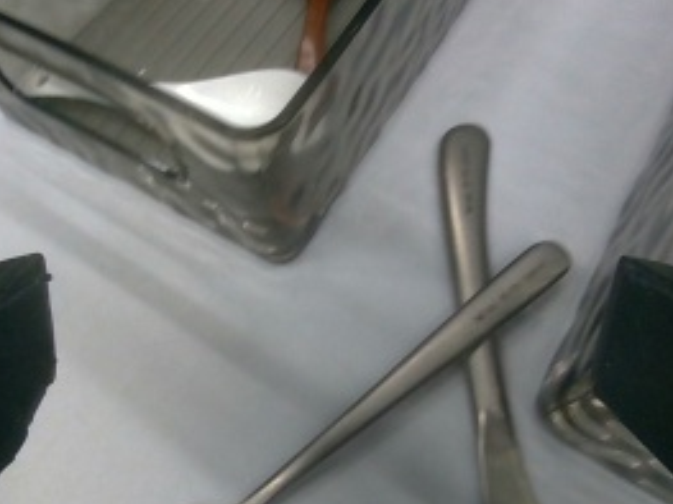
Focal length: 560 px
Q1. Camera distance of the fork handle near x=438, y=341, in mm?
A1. About 172 mm from the camera.

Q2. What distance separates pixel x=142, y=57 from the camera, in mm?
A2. About 235 mm from the camera.

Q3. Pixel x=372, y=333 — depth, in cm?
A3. Its depth is about 18.4 cm.

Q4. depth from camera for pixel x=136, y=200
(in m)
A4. Pixel x=136, y=200 sits about 0.205 m away.

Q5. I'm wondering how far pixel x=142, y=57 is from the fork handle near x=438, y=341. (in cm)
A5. Around 17.4 cm, point to point.

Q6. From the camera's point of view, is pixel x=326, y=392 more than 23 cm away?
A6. No

